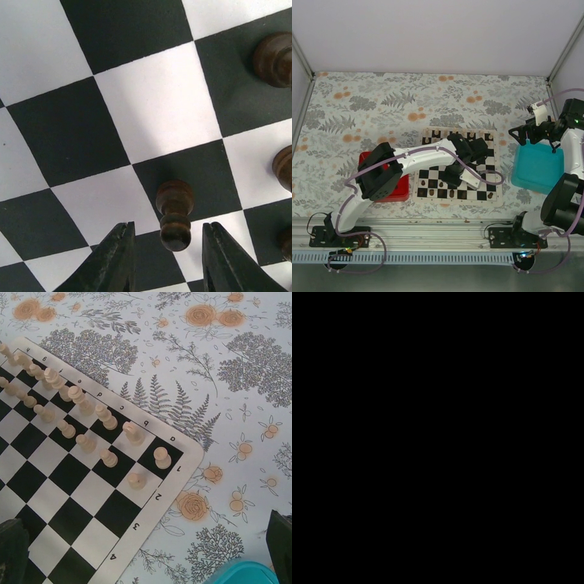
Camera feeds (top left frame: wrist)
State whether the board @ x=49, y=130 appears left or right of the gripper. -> Left
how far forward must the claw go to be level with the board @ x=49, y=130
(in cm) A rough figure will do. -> 3 centimeters
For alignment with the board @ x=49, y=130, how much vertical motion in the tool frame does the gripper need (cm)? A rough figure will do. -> 3 centimeters up
